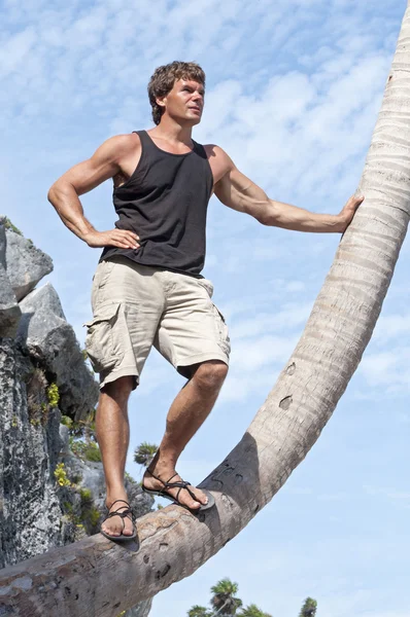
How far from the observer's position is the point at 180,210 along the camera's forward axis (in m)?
5.45

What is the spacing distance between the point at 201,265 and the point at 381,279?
1.32 metres

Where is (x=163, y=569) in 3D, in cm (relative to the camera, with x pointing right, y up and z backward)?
(-24, -148, -486)

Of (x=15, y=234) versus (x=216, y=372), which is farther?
(x=15, y=234)

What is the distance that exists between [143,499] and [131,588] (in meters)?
14.5

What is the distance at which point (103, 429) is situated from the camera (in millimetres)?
5027

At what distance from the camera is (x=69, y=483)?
1583cm

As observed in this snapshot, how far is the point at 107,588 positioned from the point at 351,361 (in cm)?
226

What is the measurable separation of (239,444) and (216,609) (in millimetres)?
27162

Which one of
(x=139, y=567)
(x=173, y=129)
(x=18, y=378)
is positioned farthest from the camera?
(x=18, y=378)

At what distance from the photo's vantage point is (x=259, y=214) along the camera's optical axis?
6.42m

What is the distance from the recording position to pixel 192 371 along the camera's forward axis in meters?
5.22

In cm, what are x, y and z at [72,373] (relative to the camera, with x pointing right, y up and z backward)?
(-254, -126, -1650)

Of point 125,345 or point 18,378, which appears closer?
point 125,345

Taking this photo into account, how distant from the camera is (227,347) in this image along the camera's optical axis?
5.27 meters

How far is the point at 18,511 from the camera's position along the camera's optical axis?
559 inches

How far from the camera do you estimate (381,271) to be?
5949mm

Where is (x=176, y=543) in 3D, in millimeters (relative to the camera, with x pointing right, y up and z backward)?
(-161, -1341, -4895)

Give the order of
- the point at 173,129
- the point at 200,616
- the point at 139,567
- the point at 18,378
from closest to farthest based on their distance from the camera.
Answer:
the point at 139,567 → the point at 173,129 → the point at 18,378 → the point at 200,616

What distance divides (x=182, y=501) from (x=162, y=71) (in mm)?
2829

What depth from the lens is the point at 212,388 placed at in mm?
5117

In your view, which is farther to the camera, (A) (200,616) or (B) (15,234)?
(A) (200,616)

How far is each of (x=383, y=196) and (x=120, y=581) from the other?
326cm
